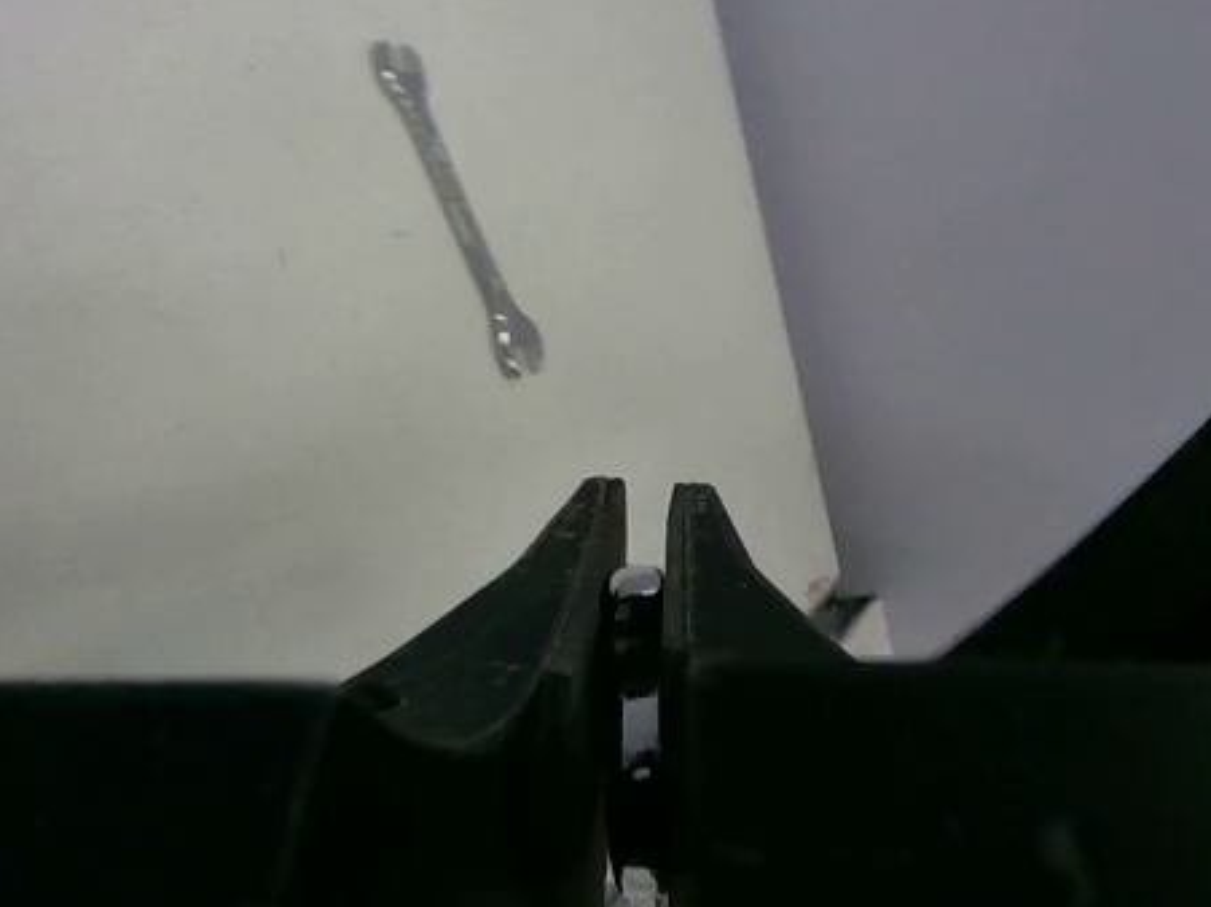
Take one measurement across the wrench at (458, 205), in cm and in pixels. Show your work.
True span ≈ 14.8 cm
Endpoints: (390, 44), (530, 375)
Span in pixels = √((530 - 390)² + (375 - 44)²) = 359 px
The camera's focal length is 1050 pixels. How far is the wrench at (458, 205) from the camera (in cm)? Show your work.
Distance = focal length · true span / span in pixels = 1050 · 14.8 / 359 = 43.3 cm
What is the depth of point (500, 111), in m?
0.483
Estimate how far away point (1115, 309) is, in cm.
71.0
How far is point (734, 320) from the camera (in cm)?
68.8
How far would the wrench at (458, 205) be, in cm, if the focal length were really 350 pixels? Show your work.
Distance = focal length · true span / span in pixels = 350 · 14.8 / 359 = 14.4 cm
